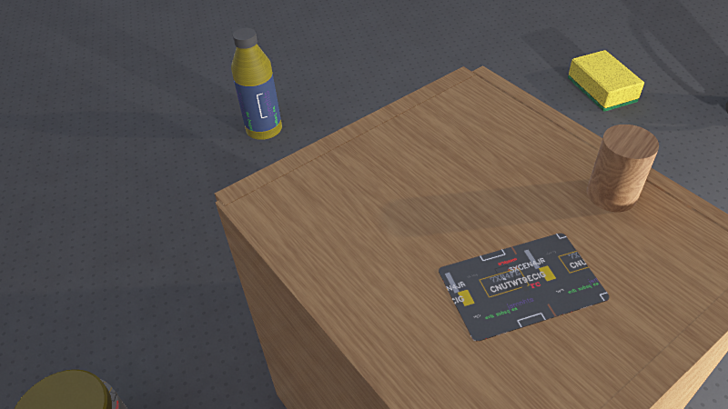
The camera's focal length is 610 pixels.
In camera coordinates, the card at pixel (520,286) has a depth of 35.6 centimetres.
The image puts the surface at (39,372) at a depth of 65.3 centimetres.
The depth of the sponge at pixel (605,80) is 90.7 centimetres.
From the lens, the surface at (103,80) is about 102.5 centimetres away.
